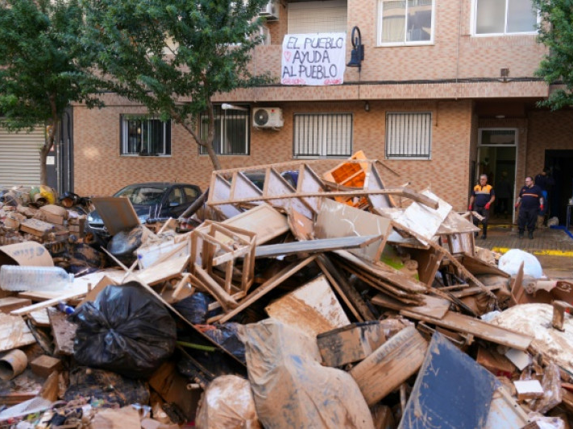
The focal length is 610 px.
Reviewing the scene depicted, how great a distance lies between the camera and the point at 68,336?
5091mm

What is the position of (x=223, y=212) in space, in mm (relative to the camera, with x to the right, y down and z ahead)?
(-815, -21, 8040)

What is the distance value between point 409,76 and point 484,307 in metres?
11.1

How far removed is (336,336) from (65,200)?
44.2 ft

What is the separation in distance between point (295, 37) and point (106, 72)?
5005mm

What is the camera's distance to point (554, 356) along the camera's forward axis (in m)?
4.90

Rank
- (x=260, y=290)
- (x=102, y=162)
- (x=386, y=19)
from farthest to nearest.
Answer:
(x=102, y=162) > (x=386, y=19) > (x=260, y=290)

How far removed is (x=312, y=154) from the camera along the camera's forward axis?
1792 cm

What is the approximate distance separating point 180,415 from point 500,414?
2.38m

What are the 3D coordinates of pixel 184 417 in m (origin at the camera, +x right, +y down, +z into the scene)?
(-0.78, 1.56, 4.76)

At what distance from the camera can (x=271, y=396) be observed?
13.1ft

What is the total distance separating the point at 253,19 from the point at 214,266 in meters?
13.2

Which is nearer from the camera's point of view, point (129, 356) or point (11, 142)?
point (129, 356)

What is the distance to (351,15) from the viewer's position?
1687 centimetres

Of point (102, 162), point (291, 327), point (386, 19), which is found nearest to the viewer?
point (291, 327)

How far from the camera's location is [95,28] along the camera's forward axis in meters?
15.5

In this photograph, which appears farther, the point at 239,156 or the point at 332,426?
the point at 239,156

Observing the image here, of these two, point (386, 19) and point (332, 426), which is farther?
point (386, 19)

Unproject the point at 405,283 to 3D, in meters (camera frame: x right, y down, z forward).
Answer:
(1.12, 0.65, 5.73)

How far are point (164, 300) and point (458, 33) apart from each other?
44.2 ft

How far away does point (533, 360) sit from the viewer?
4797mm

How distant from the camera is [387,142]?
17.1m

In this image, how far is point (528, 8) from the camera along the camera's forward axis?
619 inches
